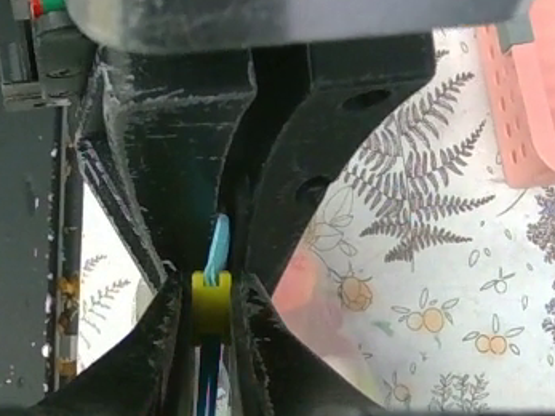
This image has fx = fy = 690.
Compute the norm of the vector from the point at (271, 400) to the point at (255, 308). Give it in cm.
4
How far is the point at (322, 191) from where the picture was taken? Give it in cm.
14
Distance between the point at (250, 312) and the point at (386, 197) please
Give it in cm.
29
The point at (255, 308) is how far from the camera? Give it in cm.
12
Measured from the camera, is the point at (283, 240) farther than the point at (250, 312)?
Yes.
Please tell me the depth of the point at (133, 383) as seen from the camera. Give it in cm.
8
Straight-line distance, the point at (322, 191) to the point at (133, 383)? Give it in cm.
7
